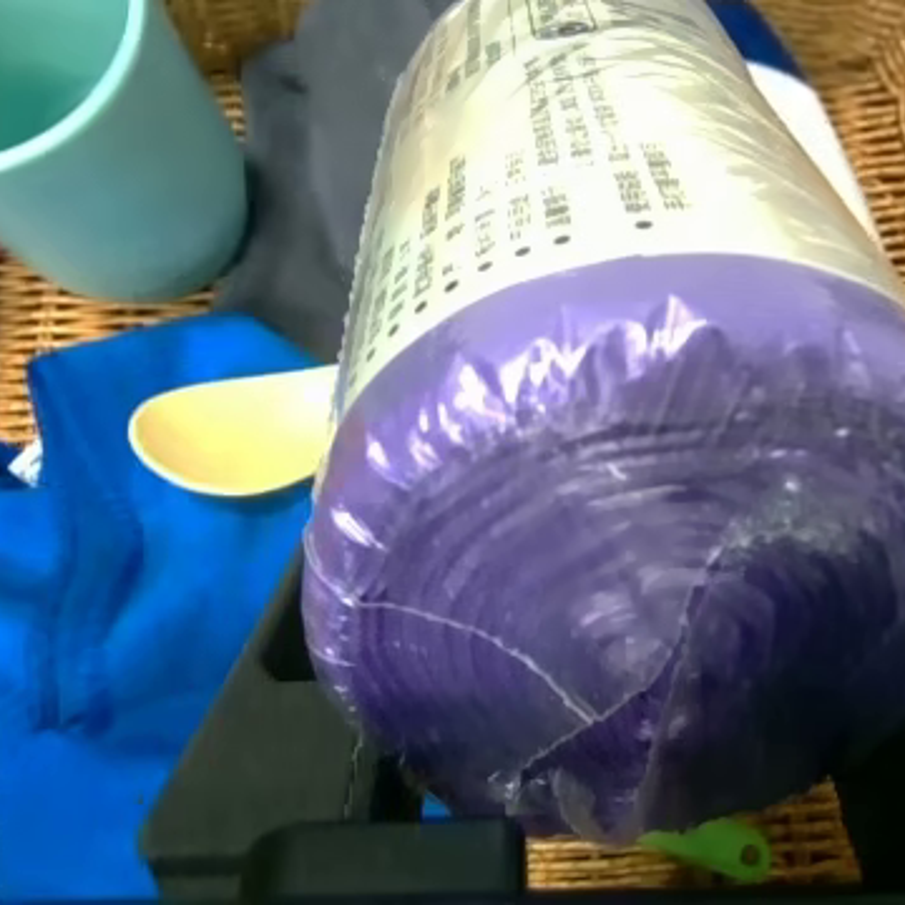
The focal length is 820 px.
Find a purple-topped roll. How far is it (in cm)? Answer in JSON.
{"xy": [664, 541], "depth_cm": 5.8}
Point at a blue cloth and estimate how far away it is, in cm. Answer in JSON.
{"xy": [69, 592], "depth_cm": 17.3}
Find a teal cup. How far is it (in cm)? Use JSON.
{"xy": [28, 104], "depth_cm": 21.7}
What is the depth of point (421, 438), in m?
0.056
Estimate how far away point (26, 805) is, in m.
0.179
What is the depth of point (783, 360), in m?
0.054
